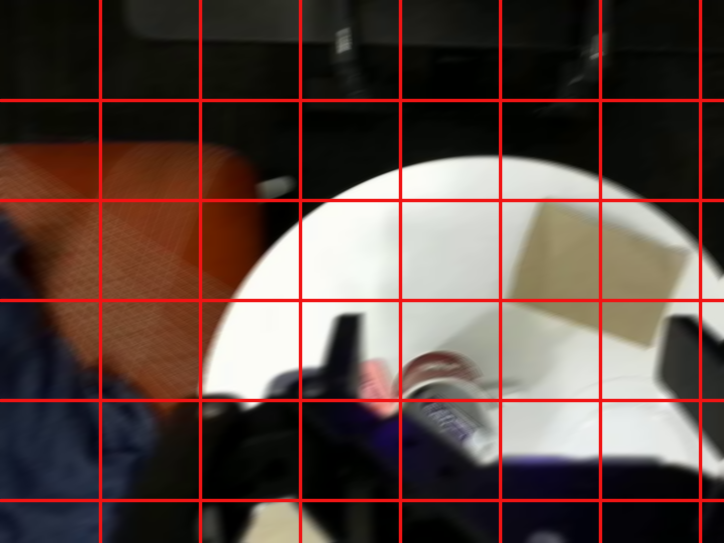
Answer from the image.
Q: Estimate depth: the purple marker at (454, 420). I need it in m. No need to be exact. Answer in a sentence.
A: The distance from the camera to the purple marker at (454, 420) is 0.50 m.
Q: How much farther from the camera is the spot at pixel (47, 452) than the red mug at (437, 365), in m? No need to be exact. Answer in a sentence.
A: The front-to-back separation from the red mug at (437, 365) back to the spot at pixel (47, 452) is 0.32 m.
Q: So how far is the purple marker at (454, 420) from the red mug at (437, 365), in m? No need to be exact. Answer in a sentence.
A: Between the purple marker at (454, 420) and the red mug at (437, 365), the distance is 0.05 m.
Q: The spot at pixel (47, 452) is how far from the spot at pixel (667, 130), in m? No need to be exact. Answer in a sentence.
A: The distance from the spot at pixel (667, 130) to the spot at pixel (47, 452) is 1.35 m.
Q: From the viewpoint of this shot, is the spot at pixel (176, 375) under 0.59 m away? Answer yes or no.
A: No.
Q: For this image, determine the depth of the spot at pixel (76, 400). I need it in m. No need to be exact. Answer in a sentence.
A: Looking through the camera, the spot at pixel (76, 400) is about 0.86 m away.
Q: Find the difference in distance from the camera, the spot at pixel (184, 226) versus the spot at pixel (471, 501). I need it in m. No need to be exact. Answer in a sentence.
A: The offset in depth of the spot at pixel (184, 226) relative to the spot at pixel (471, 501) is 0.78 m.
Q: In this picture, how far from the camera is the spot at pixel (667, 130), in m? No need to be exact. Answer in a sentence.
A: The image puts the spot at pixel (667, 130) at a depth of 1.22 m.
